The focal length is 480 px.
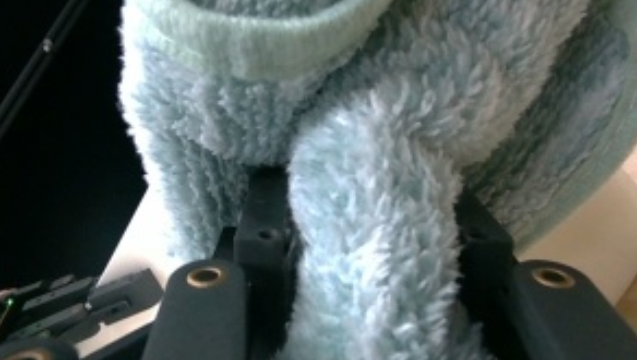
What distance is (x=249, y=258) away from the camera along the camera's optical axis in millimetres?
75

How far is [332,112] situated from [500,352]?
45 mm

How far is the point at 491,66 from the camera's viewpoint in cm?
7.6

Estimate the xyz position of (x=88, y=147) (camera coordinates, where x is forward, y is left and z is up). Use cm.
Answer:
(110.4, 54.4, 7.8)

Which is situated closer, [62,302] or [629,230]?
[629,230]

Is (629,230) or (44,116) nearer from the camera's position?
(629,230)

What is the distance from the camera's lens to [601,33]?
3.66 inches

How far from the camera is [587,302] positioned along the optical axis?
66 mm

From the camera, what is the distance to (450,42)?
0.075 metres

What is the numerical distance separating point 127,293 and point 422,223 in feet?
0.868

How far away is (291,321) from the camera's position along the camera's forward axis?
73 millimetres

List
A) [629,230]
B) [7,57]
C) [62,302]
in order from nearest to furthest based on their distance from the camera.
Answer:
1. [629,230]
2. [62,302]
3. [7,57]

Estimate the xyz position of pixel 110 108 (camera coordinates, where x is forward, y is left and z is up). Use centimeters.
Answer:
(113.9, 50.8, 17.6)

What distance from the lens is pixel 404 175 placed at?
71 millimetres

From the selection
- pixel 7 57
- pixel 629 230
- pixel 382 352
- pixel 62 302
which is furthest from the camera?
pixel 7 57

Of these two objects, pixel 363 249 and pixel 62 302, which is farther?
pixel 62 302

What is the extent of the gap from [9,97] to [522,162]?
1.189 metres

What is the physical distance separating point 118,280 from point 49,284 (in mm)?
61

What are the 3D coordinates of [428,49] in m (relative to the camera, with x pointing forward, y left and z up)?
(0.075, -0.017, 0.021)

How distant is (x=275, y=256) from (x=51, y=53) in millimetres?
1205

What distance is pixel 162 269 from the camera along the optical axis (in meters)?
0.294

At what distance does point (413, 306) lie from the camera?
64 mm

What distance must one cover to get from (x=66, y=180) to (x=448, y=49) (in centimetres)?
116.4
